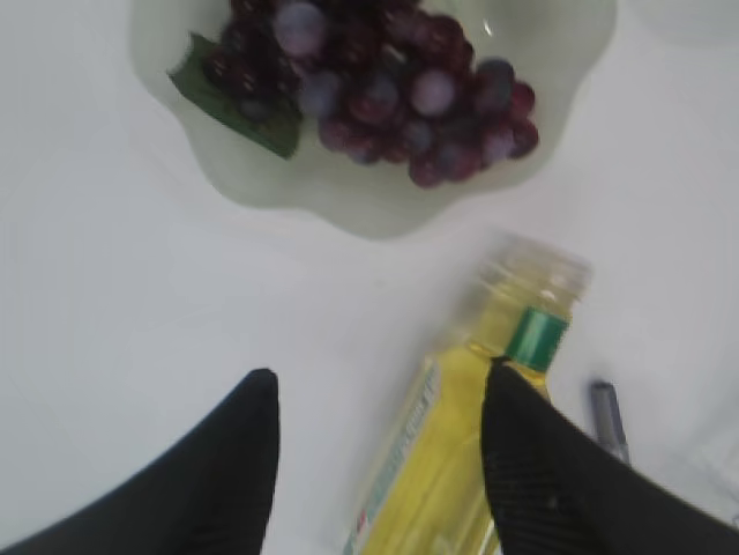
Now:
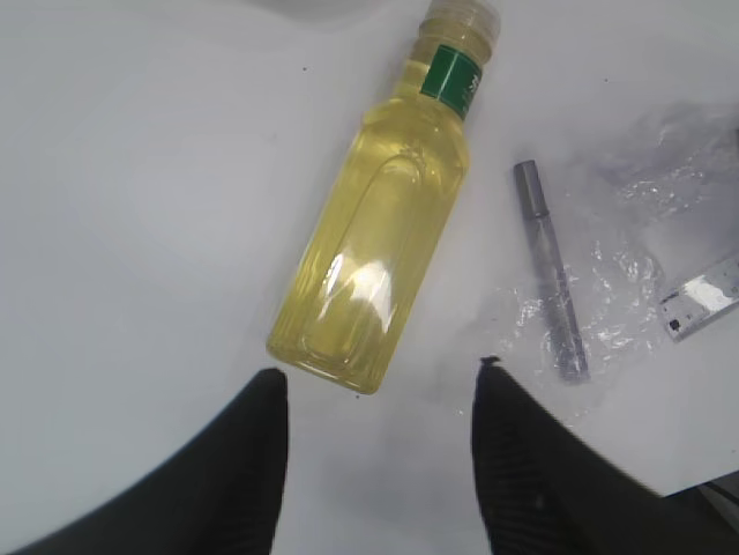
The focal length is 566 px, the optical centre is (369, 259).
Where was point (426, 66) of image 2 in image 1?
[507, 327]
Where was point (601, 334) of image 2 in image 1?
out of view
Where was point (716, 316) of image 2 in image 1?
out of view
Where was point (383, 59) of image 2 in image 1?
[460, 274]
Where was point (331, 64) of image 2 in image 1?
[405, 280]
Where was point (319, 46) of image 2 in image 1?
[393, 262]
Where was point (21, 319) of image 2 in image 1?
hidden
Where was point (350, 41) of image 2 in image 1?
[425, 255]
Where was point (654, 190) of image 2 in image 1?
out of view
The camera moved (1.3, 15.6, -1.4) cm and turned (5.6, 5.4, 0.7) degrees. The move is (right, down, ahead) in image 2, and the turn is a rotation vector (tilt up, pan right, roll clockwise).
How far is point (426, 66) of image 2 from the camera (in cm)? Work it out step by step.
In image 1: (507, 327)
Lens distortion: small
With the camera's turn undone = (507, 327) rotated by (-5.6, -5.4, -0.7) degrees = (454, 381)
Parallax in y = 381 − 66 = 315 px
Pixels from centre = 381 − 259 = 122 px
Depth = (focal length × move down − pixels from centre × move ahead) ÷ parallax = (566 × 15.6 − 122 × (-1.4)) ÷ 315 = (8829.6 − (-170.8)) ÷ 315 = 9000.4 ÷ 315 = 28.6 cm
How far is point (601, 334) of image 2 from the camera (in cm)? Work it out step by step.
In image 1: out of view, so can't triangulate
Depth by eye ≈ 33.3 cm
